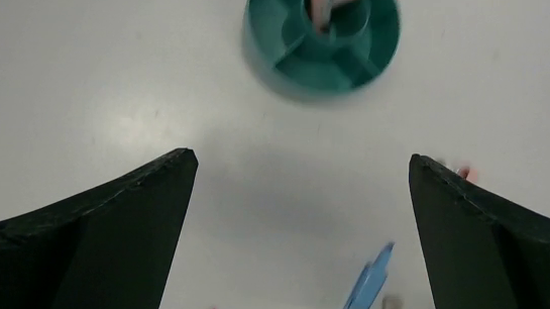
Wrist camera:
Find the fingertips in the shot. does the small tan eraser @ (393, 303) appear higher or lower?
lower

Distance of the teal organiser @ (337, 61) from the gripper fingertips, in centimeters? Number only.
26.6

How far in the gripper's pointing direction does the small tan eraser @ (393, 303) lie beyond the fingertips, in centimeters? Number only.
4.1

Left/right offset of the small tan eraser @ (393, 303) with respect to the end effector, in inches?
right 3.7

